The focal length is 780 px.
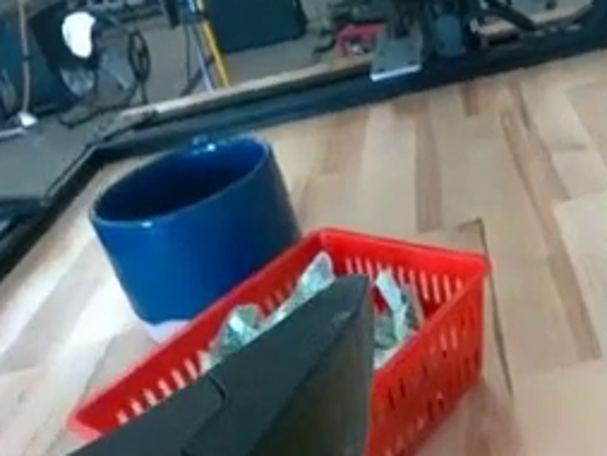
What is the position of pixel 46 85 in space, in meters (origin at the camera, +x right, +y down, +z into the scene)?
(-1.077, -0.620, 3.563)

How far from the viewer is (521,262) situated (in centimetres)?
43.5

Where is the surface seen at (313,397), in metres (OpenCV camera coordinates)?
(0.001, 0.016, 0.076)

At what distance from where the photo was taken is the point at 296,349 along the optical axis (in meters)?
0.083

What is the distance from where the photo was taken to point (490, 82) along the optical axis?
676 mm

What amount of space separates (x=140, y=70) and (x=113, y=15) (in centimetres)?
31.4

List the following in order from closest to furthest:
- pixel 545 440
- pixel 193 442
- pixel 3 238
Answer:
pixel 193 442 → pixel 545 440 → pixel 3 238

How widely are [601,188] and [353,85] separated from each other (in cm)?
30.7

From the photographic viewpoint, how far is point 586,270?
412 millimetres

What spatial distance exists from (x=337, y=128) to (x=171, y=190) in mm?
238

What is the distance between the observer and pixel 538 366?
361 mm

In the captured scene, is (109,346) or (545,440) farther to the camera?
(109,346)

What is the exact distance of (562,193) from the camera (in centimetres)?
48.3

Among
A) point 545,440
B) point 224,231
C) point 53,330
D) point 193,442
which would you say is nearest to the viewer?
point 193,442

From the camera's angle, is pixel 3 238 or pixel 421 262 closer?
pixel 421 262

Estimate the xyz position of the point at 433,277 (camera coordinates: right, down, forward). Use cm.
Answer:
(6.3, 2.4, 37.3)

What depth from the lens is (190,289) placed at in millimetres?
443

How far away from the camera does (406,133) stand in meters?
0.635

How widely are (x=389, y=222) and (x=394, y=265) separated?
0.136 meters

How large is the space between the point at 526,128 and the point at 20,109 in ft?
11.094

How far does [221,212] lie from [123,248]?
58 mm

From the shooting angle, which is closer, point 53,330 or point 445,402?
point 445,402

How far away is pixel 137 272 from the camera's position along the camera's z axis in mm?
449
